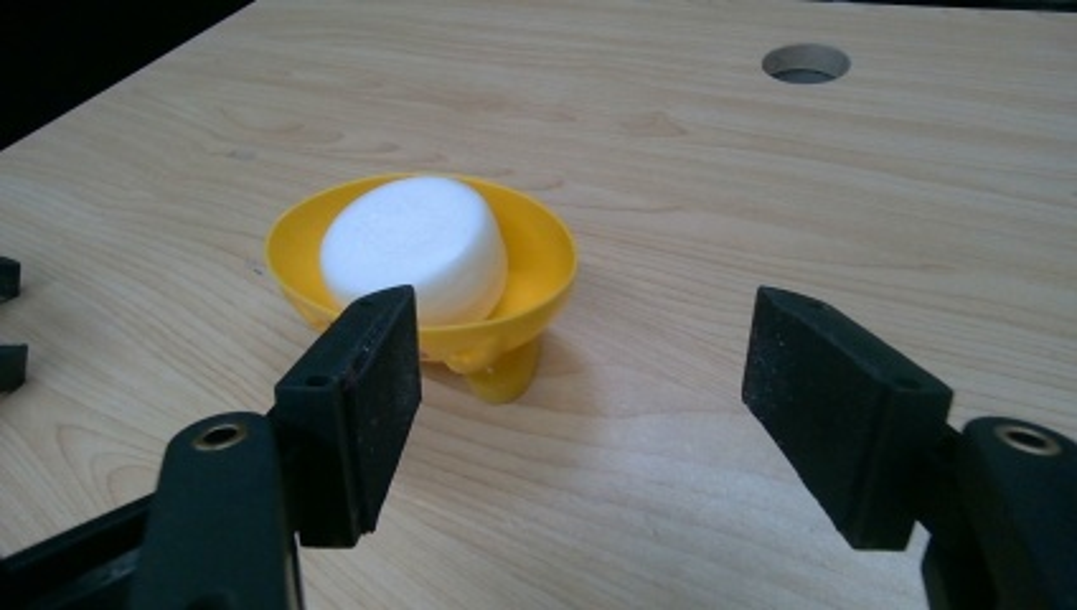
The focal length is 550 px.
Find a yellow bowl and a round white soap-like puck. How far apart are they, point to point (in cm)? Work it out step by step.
Yellow bowl: pixel (488, 349), depth ~ 17.8 cm
Round white soap-like puck: pixel (412, 235), depth ~ 19.1 cm
Offset across the image ~ 4.7 cm
Depth offset = 19.1 - 17.8 = 1.3 cm
Distance = sqrt(offset across the image**2 + depth offset**2) = sqrt(4.7**2 + 1.3**2) = 4.9 cm
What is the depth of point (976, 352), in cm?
19.8
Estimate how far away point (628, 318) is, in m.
0.232
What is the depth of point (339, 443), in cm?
7.0
